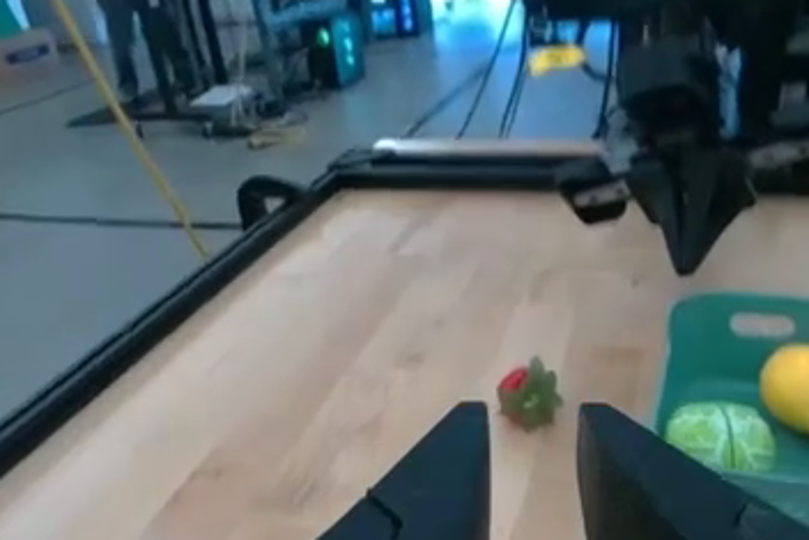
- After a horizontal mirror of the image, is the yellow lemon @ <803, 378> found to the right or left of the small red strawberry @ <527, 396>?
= left
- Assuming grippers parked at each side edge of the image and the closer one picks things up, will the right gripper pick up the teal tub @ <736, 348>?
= yes
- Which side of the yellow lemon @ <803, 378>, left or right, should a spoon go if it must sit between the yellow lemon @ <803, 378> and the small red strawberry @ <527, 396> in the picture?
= left
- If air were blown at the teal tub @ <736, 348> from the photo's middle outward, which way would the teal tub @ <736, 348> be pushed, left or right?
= right
